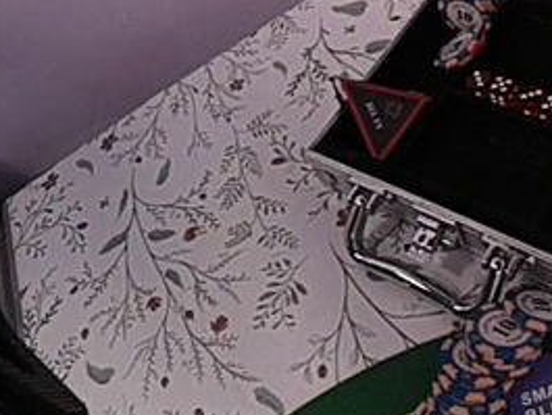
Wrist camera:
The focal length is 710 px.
Q: How far off is pixel column 384, row 96 from pixel column 511, row 388 in cm? Return JSON.
A: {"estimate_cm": 20.4}
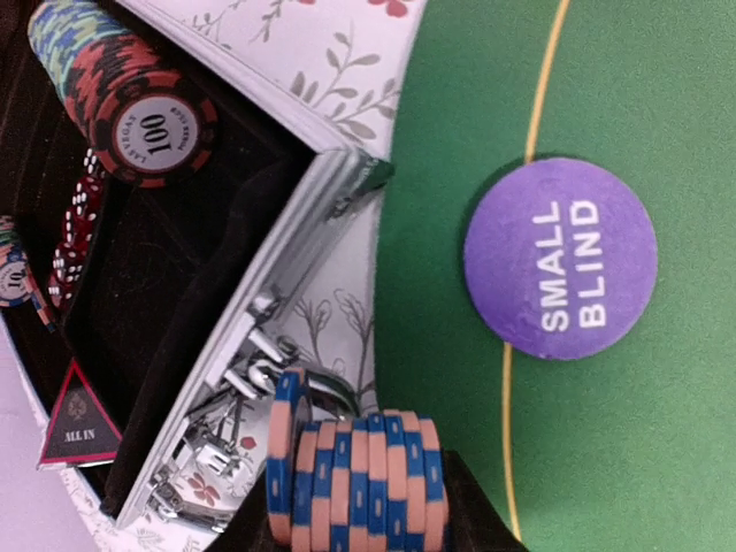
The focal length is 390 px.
Q: How far off is pixel column 569, row 24 from pixel column 506, row 61 in cm? Return JSON.
A: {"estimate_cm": 2.1}
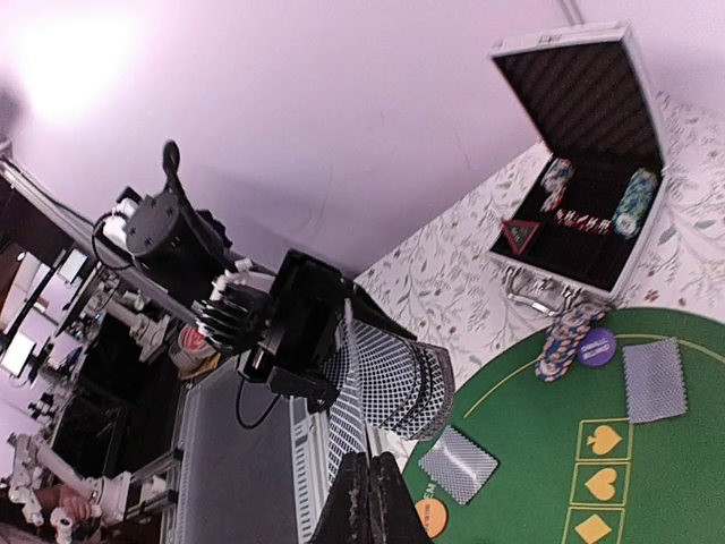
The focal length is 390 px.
Q: How far off is pixel column 154, row 484 from pixel column 403, row 60 in cm? Return JSON.
A: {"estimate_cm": 107.0}
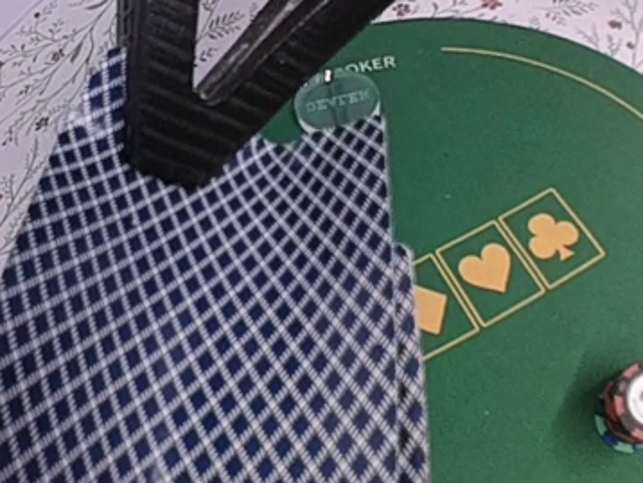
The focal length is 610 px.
Q: How far off is pixel column 72, row 180 from pixel column 554, row 268 in cm? Return JSON.
A: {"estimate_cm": 30.8}
